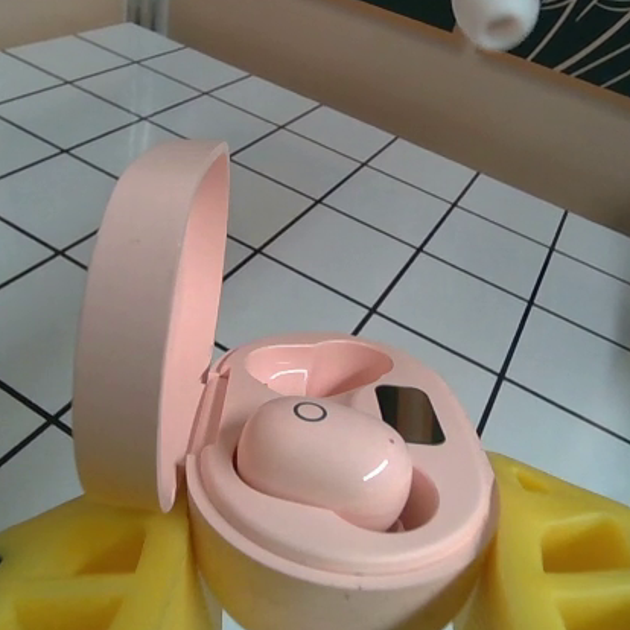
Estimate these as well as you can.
Q1. In this picture, how far from the camera is the pale pink charging case seen at column 160, row 417, in mm?
A1. Around 60 mm

Q2. In this picture, how far from the camera is the earbud seen at column 318, row 452, in mm?
A2. Around 68 mm

Q3. In this picture, how far from the camera is the lid seen at column 146, row 334, in mm?
A3. Around 54 mm

Q4. open gripper how much for the earbud seen at column 318, row 452, in mm?
A4. Around 13 mm

Q5. Work out how long the earbud seen at column 318, row 452 is. (in mm)
A5. Around 21 mm

